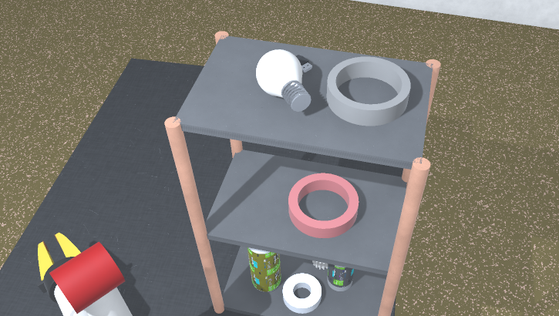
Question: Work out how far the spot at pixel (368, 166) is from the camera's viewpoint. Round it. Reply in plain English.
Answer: The depth at the spot at pixel (368, 166) is 117 cm.

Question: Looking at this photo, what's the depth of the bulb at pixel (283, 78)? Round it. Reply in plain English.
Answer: The bulb at pixel (283, 78) is at a depth of 60 cm.

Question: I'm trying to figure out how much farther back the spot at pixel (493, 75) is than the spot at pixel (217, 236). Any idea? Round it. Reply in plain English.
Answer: From the viewpoint, the spot at pixel (493, 75) is farther than the spot at pixel (217, 236) by approximately 169 cm.

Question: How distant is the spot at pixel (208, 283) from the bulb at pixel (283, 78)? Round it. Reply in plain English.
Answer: A string stretched from the bulb at pixel (283, 78) to the spot at pixel (208, 283) would measure 42 cm.

